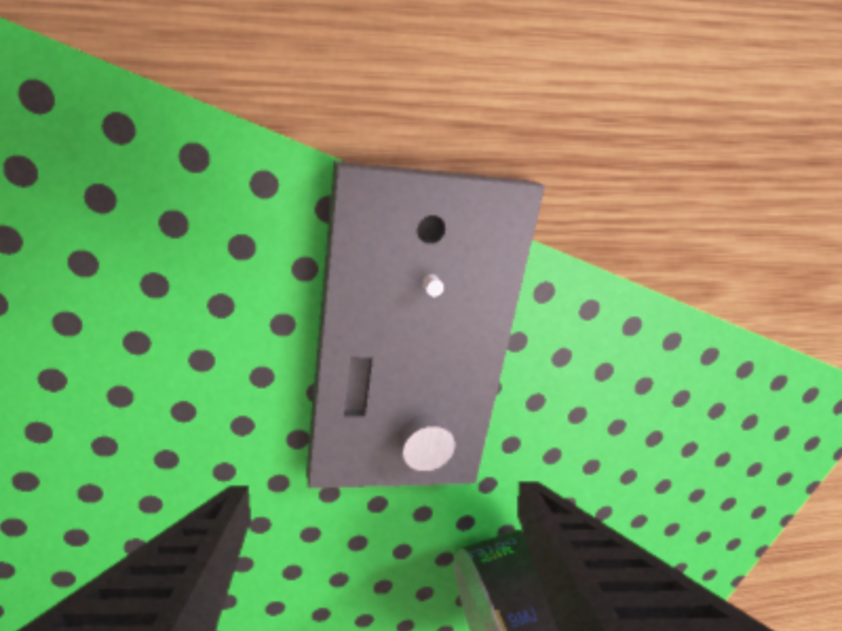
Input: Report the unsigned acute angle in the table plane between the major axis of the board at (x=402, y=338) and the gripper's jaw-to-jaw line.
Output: ~82°.
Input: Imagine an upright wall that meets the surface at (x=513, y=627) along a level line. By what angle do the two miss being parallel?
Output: ~22°.
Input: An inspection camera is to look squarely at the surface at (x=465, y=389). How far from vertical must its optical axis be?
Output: ~0°.
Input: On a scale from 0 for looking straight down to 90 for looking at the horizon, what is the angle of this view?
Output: ~28°.
